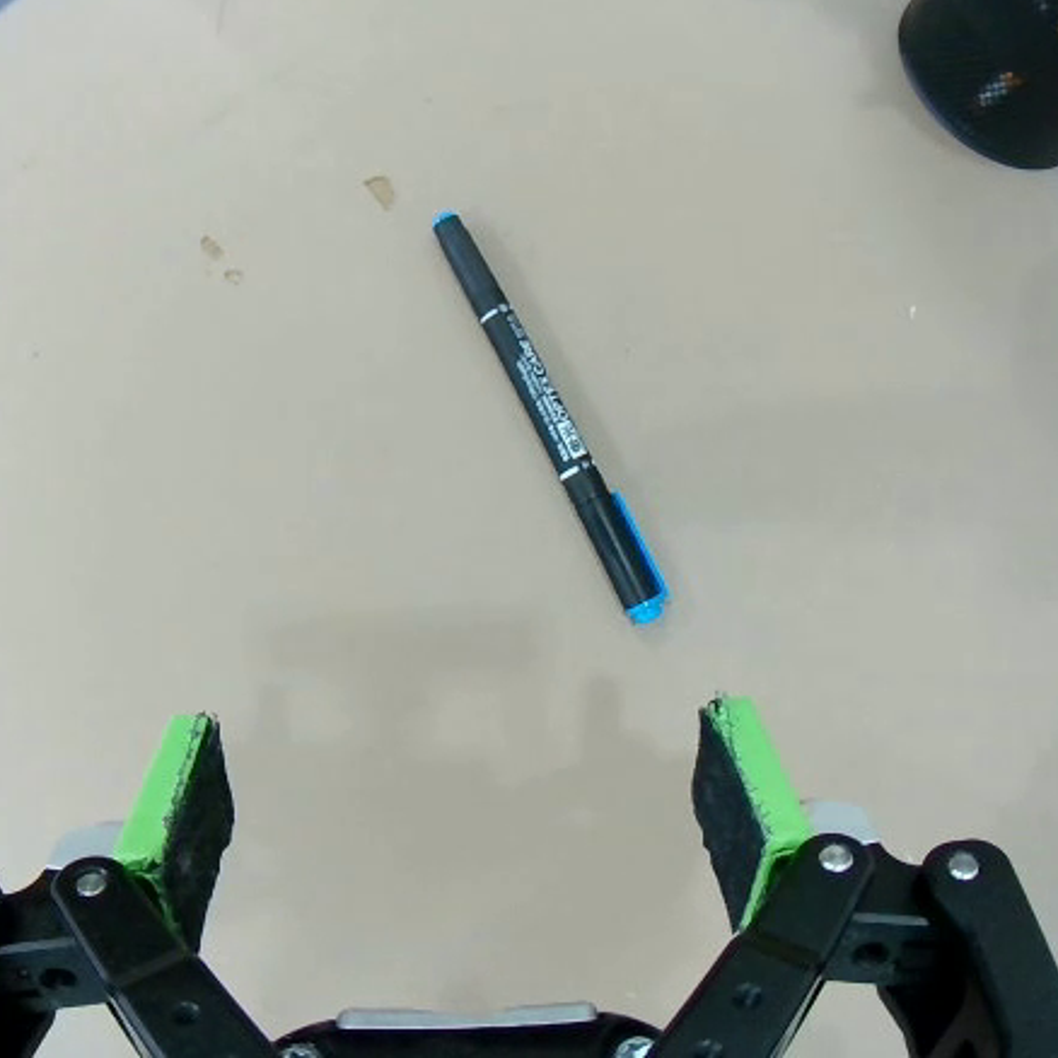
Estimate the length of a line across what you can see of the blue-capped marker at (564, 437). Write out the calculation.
Real size ≈ 13.1 cm
Edges: (452, 214), (655, 617)
Apparent size = √((655 - 452)² + (617 - 214)²) = 451 px
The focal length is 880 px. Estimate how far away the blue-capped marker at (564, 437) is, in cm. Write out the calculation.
Depth = focal length × real size / apparent size = 880 × 13.1 / 451 = 25.6 cm
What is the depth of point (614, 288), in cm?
25.1
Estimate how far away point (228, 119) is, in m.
0.276
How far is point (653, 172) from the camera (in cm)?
25.3
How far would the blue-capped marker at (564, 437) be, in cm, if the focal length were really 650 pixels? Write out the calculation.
Depth = focal length × real size / apparent size = 650 × 13.1 / 451 = 18.9 cm
